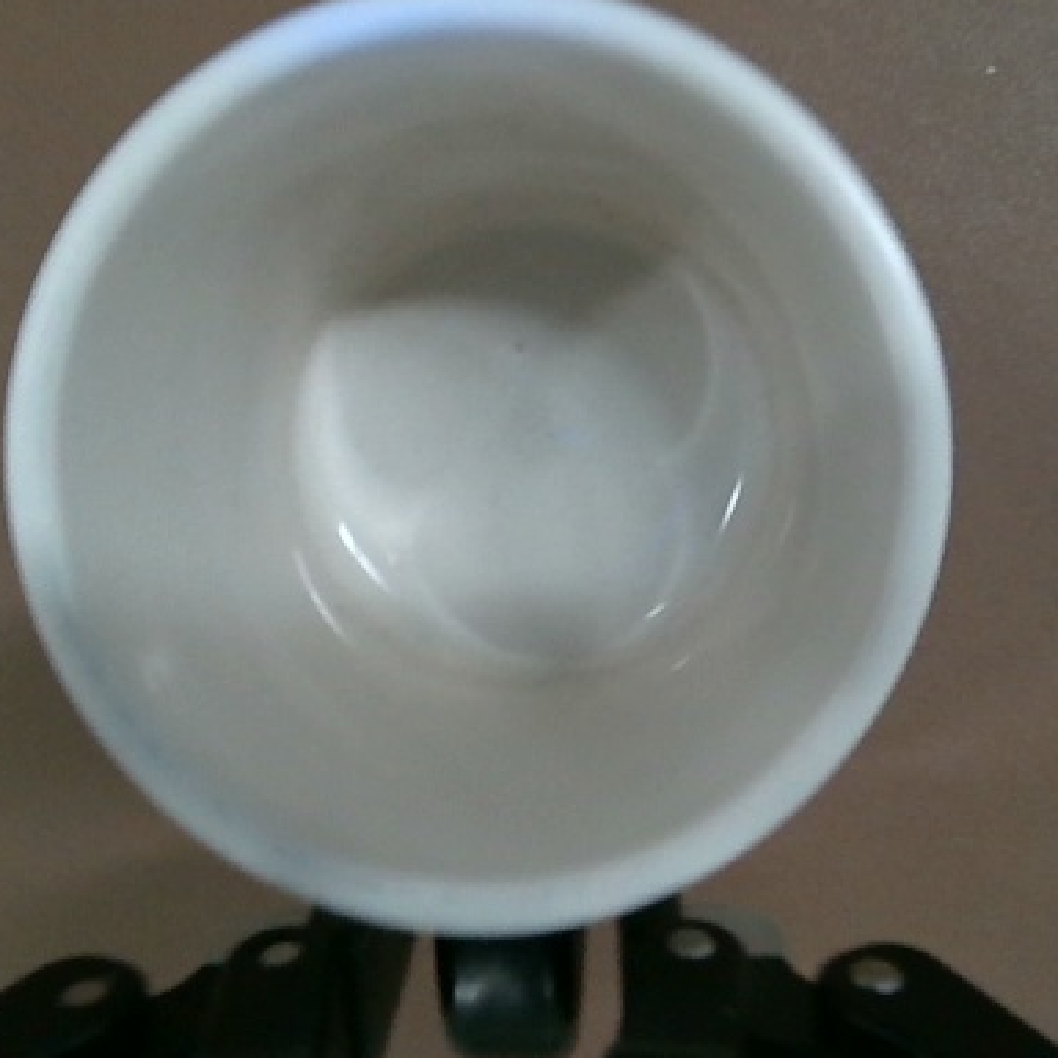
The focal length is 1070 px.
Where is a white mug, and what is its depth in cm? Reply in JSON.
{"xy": [480, 400], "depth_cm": 18.4}
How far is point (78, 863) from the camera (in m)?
0.196
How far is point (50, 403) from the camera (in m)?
0.109
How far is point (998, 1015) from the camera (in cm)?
10.2
